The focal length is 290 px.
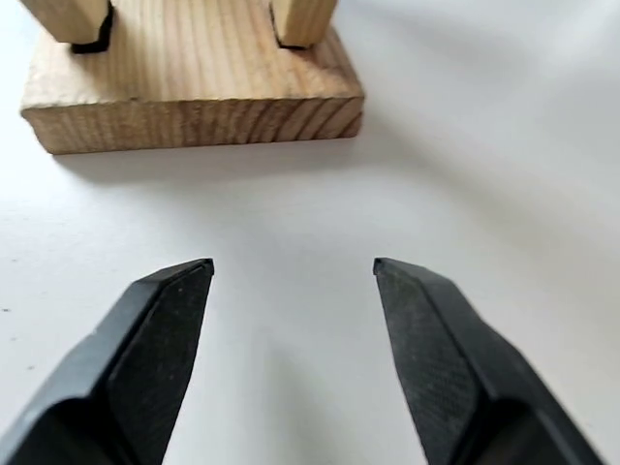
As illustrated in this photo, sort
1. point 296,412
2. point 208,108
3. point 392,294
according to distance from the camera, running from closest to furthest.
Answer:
point 392,294, point 296,412, point 208,108

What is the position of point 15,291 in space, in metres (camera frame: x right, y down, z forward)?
(-0.115, 0.017, 0.115)

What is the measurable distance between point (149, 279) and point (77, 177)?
105 mm

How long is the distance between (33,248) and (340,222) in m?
0.14

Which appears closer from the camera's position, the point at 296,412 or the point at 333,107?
the point at 296,412

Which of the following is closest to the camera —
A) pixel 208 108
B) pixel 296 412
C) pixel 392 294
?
pixel 392 294

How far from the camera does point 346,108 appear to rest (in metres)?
0.16

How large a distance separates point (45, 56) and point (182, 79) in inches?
2.73

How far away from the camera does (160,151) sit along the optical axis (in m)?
0.15

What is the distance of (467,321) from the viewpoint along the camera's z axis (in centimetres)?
6.1

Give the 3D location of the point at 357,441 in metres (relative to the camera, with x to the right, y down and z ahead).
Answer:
(0.019, 0.070, 0.108)

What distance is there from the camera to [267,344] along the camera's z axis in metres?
0.12

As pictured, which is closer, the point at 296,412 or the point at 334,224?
the point at 296,412

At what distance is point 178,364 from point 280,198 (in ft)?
0.31

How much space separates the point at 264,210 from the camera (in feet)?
0.47

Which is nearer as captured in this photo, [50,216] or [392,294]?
[392,294]

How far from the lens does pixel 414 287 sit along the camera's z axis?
0.07m

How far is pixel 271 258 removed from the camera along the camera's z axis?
0.13 metres

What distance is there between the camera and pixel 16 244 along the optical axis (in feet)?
0.41

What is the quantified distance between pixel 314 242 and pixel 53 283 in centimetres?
10.9

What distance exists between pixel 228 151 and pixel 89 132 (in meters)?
0.06

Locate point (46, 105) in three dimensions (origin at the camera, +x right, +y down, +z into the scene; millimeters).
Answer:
(-113, -63, 127)

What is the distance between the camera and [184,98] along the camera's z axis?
136 mm
